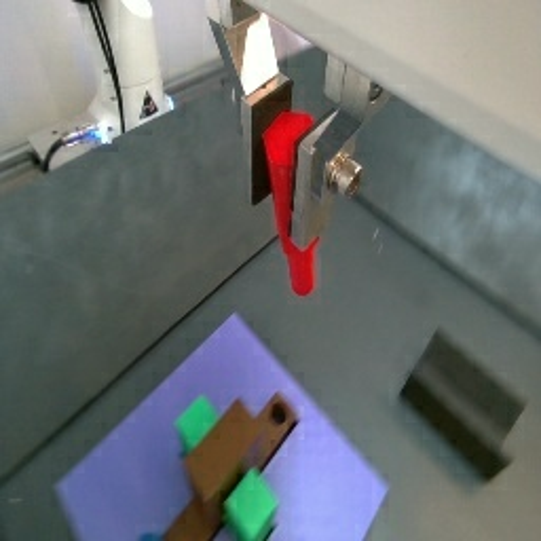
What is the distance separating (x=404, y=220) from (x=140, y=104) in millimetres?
499

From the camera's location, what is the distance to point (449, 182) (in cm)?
58.0

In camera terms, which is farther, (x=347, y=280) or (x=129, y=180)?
(x=347, y=280)

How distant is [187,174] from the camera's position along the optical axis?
1.604ft

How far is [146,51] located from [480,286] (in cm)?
62.5

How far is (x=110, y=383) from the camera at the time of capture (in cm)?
42.8

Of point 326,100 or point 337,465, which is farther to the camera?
point 326,100

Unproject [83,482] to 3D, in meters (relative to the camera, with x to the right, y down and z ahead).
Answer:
(-0.174, 0.152, 0.315)

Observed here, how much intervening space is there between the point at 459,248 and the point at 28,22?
88.5cm

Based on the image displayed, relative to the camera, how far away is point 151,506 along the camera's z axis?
309 mm

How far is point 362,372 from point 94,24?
54.8 centimetres

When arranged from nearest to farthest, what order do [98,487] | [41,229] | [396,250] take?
1. [98,487]
2. [41,229]
3. [396,250]

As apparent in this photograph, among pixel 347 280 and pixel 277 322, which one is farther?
pixel 347 280

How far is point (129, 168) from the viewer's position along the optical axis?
0.442 meters

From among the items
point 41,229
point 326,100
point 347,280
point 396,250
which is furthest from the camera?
point 326,100

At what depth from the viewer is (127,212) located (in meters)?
0.440

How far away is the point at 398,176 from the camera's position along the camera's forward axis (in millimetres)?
623

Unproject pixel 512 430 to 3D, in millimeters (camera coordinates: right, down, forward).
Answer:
(323, 153, 426)

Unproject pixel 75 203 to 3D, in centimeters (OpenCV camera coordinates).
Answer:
(-23.3, -6.4, 40.4)

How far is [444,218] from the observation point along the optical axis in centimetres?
58.0

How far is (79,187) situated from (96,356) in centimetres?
16.0

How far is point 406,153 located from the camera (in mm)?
618

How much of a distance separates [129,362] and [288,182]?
0.377 metres
